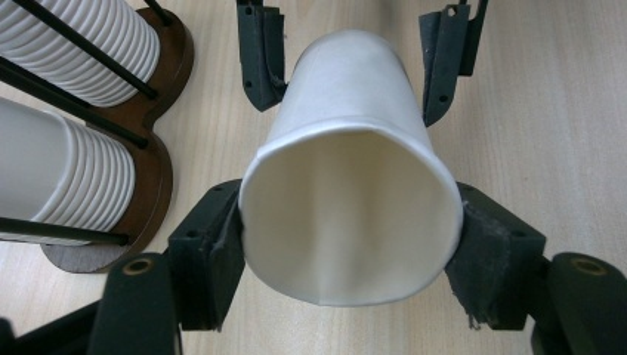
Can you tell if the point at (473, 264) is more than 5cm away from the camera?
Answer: yep
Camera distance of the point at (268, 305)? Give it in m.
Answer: approximately 0.170m
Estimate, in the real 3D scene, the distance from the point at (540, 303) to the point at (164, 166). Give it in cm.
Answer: approximately 20.4cm
